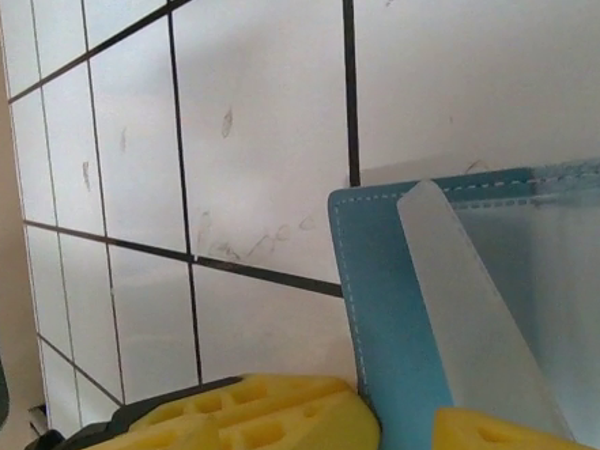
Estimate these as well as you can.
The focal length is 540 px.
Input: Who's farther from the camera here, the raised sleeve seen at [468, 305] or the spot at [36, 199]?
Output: The spot at [36, 199]
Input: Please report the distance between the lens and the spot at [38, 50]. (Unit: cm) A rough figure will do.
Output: 36 cm
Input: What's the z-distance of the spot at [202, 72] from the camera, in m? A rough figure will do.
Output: 0.20 m
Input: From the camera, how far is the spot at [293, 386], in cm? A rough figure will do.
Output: 15 cm
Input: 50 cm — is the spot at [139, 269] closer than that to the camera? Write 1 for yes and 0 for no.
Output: 1
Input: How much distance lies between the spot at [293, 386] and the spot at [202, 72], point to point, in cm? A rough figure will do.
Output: 12 cm
